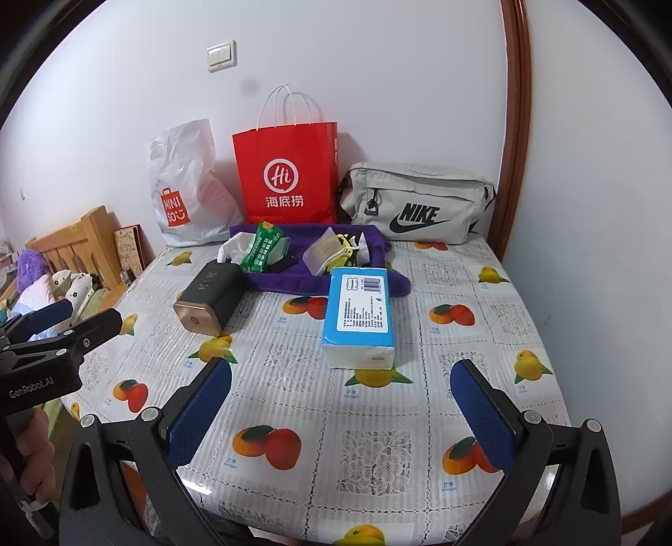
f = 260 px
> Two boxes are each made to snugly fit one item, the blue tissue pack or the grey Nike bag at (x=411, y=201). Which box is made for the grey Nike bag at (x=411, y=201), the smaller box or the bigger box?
the bigger box
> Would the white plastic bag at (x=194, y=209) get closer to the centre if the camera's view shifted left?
yes
